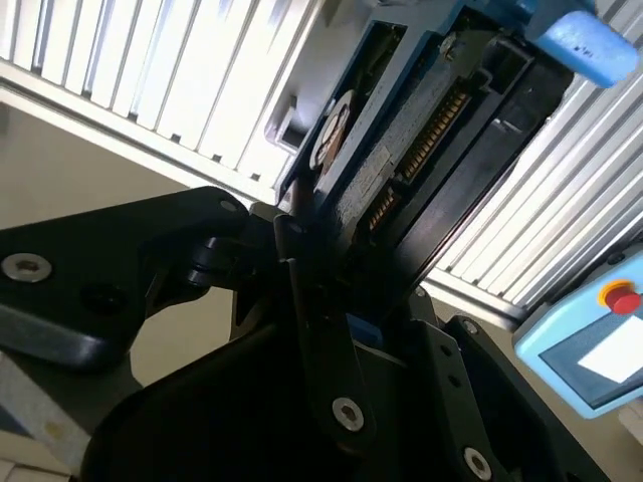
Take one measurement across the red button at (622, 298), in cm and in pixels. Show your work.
Real span: about 2.9 cm
Edge pixels: (622, 286), (622, 313)
Apparent span = 313 - 286 = 27 px
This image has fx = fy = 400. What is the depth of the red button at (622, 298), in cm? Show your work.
Distance = focal length * real span / apparent span = 400 * 2.9 / 27 = 43.0 cm
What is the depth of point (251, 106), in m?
0.363
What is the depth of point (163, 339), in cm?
143.9
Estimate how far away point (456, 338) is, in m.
0.116
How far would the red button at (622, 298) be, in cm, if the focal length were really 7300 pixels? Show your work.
Distance = focal length * real span / apparent span = 7300 * 2.9 / 27 = 784.1 cm
